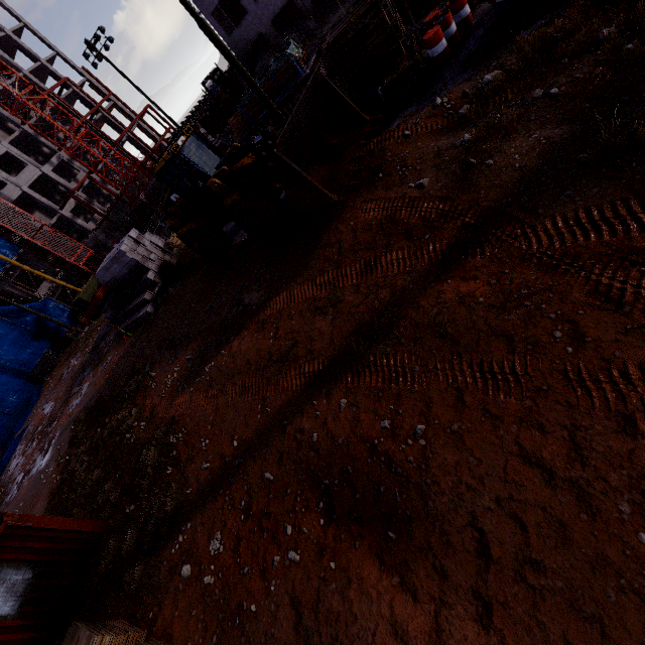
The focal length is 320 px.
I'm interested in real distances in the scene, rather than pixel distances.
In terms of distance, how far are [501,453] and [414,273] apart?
3763mm

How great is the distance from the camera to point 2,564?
7.87 m

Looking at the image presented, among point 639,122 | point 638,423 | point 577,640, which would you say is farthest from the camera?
point 639,122

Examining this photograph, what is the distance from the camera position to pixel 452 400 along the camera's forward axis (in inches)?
195

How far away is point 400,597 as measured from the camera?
4.12 m

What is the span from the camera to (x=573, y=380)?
13.4 feet

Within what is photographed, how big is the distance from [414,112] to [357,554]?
11.7 metres

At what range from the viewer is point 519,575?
3.54m

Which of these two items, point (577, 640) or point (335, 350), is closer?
point (577, 640)

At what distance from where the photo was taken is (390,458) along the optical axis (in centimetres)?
512

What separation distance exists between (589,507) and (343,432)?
11.4ft

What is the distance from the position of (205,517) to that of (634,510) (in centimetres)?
748

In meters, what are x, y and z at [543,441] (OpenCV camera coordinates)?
(2.73, 1.48, 3.98)

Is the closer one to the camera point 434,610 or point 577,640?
point 577,640

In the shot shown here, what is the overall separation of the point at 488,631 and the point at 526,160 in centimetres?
738

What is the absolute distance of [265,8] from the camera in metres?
30.0

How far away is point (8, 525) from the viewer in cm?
816

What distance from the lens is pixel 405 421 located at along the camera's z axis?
5258mm

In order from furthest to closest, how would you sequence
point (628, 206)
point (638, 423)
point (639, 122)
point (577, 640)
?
point (639, 122)
point (628, 206)
point (638, 423)
point (577, 640)

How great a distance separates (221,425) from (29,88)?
43664 mm

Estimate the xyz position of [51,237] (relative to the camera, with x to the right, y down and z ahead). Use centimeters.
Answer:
(-3257, -1025, 3881)

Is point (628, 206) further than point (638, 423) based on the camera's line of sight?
Yes

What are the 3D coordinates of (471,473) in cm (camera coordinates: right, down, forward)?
(199, 202, 432)
